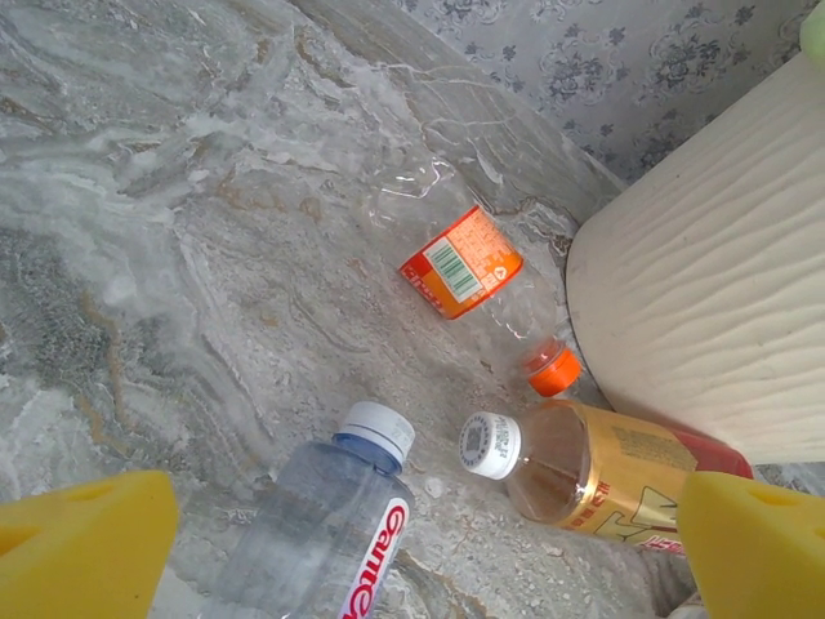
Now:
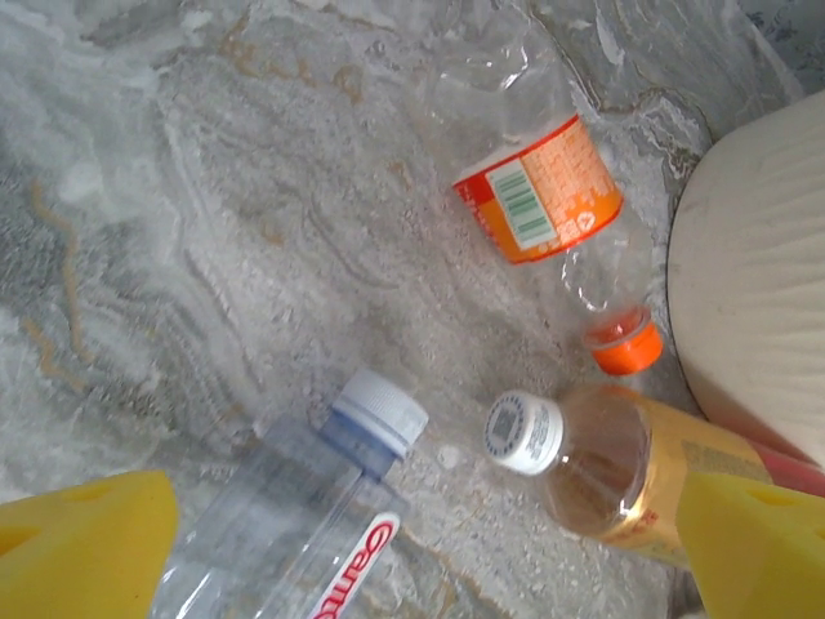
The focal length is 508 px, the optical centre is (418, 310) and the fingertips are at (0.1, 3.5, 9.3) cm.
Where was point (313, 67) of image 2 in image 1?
[284, 200]
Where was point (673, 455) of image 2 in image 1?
[607, 437]
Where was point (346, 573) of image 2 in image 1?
[373, 552]
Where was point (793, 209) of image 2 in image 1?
[639, 251]
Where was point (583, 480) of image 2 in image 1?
[544, 473]
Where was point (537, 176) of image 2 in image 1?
[460, 246]
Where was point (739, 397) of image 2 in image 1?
[649, 402]
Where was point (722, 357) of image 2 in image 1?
[627, 371]
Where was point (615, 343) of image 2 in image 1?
[543, 368]
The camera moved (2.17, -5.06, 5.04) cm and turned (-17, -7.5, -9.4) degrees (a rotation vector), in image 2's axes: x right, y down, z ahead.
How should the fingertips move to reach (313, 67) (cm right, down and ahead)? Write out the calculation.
Match in image 1: (284, 200)
Lens distortion: small
Corrected for the turn = (284, 200) rotated by (17, 7.5, 9.4) degrees = (376, 14)
Parallax in x = 376 − 313 = 63 px
Pixels from centre = 376 − 418 = -42 px
Depth = (focal length × move right − pixels from centre × move ahead) ÷ parallax = (508 × 2.17 − (-42) × 5.04) ÷ 63 = (1102.36 − (-211.68)) ÷ 63 = 1314.04 ÷ 63 = 20.9 cm
Right of the camera = (x − centre x) × depth ÷ focal length = (313 − 418) × 20.9 ÷ 508 = -4.3 cm
Down from the camera = (y − centre y) × depth ÷ focal length = (67 − 310) × 20.9 ÷ 508 = -10.0 cm
From the fingertips = (right, down, depth) − fingertips = (-4.3, -10.0, 20.9) − (0.1, 3.5, 9.3) = (-4.4, -13.5, 11.6) cm
Between the fingers? no
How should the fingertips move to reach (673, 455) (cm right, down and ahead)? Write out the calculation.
Match in image 1: (607, 437)
Lens distortion: small
Corrected for the turn = (607, 437) rotated by (17, 7.5, 9.4) degrees = (666, 322)
Parallax in y = 322 − 455 = -133 px
Pixels from centre = 322 − 310 = 12 px
Depth = (focal length × move down − pixels from centre × move ahead) ÷ parallax = (508 × (-5.06) − 12 × 5.04) ÷ (-133) = (-2570.48 − 60.48) ÷ (-133) = -2630.96 ÷ (-133) = 19.8 cm
Right of the camera = (x − centre x) × depth ÷ focal length = (673 − 418) × 19.8 ÷ 508 = 9.9 cm
Down from the camera = (y − centre y) × depth ÷ focal length = (455 − 310) × 19.8 ÷ 508 = 5.7 cm
From the fingertips = (right, down, depth) − fingertips = (9.9, 5.7, 19.8) − (0.1, 3.5, 9.3) = (9.8, 2.2, 10.5) cm
Between the fingers? no
